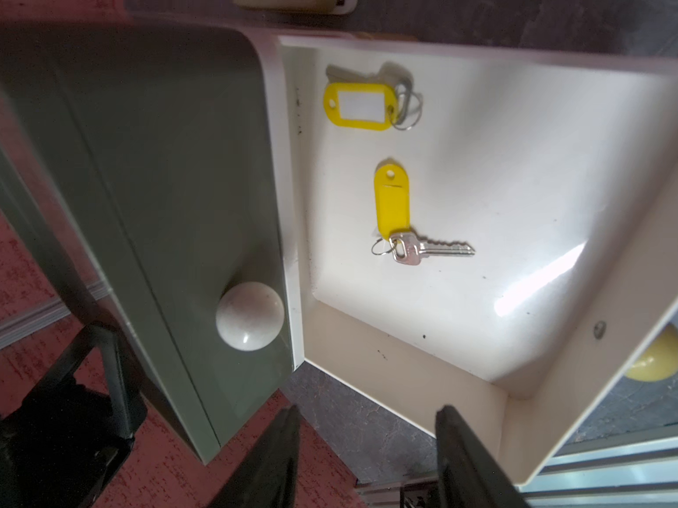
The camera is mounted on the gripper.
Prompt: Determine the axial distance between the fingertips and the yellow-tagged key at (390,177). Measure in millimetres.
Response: 117 mm.

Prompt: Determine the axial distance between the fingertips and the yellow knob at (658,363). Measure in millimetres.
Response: 27 mm.

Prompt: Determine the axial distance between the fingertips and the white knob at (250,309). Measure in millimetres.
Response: 40 mm.

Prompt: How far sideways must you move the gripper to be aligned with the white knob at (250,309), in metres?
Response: 0.049 m left.

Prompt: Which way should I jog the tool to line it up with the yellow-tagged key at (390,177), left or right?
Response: Right.

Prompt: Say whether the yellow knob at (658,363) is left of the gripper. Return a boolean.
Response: False

